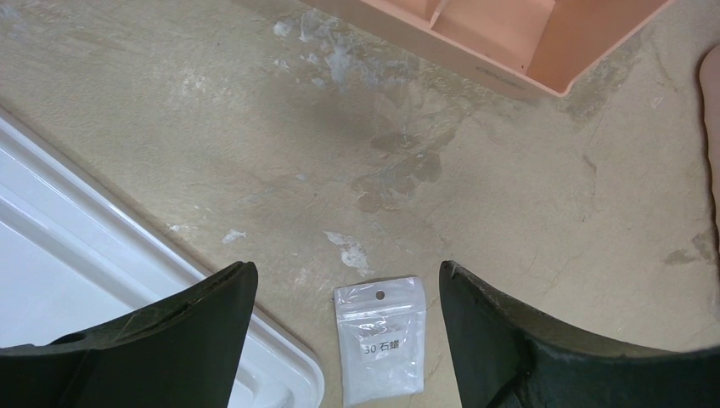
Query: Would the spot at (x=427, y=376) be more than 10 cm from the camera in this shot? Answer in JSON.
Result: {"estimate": true}
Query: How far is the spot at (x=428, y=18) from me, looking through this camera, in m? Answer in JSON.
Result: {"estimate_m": 0.17}
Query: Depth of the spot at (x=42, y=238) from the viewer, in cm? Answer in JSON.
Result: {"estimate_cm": 17}
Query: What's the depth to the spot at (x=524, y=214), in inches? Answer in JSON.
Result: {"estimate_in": 10}
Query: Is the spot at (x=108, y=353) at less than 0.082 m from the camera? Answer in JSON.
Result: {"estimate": true}
